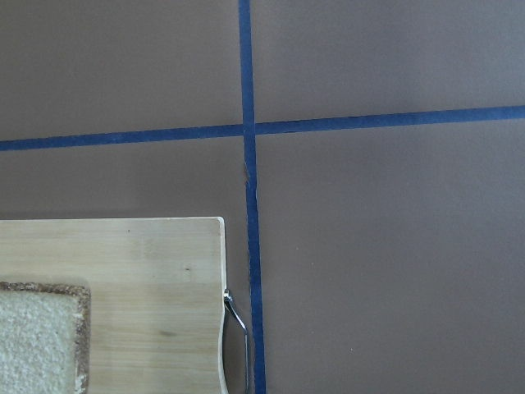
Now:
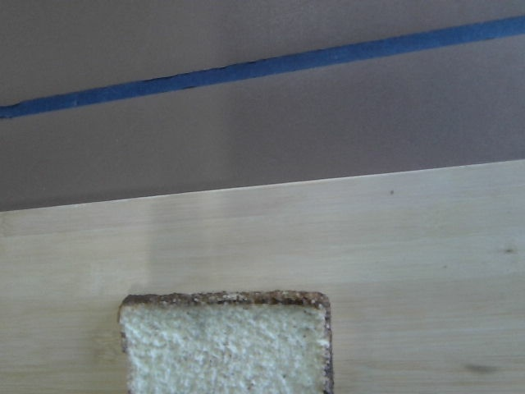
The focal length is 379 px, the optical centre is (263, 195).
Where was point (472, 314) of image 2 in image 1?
[165, 303]
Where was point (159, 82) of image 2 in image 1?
[4, 144]
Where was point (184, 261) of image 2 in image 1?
[10, 263]
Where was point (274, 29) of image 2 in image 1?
[75, 117]
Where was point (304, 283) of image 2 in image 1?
[77, 280]
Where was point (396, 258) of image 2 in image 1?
[128, 269]
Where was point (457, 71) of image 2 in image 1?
[179, 156]
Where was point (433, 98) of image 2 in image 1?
[164, 173]
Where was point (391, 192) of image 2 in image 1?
[128, 230]
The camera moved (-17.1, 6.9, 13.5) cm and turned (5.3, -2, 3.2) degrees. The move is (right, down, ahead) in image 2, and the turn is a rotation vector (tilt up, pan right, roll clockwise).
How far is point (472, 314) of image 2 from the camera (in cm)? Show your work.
In image 1: (165, 303)
Lens distortion: small
With the camera's turn undone = (165, 303) rotated by (-5.3, 2, -3.2) degrees = (183, 346)
Shift in x = 183 - 472 = -289 px
Pixels from centre = 183 - 263 = -80 px
Depth = (focal length × move right - pixels from centre × move ahead) / shift = (379 × (-17.1) - (-80) × 13.5) / (-289) = (-6480.9 - (-1080)) / (-289) = -5400.9 / (-289) = 18.7 cm
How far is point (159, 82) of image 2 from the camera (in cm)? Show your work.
In image 1: (4, 144)
Lens distortion: small
With the camera's turn undone = (4, 144) rotated by (-5.3, 2, -3.2) degrees = (23, 194)
Shift in x = 23 - 159 = -136 px
Pixels from centre = 23 - 263 = -240 px
Depth = (focal length × move right - pixels from centre × move ahead) / shift = (379 × (-17.1) - (-240) × 13.5) / (-136) = (-6480.9 - (-3240)) / (-136) = -3240.9 / (-136) = 23.8 cm
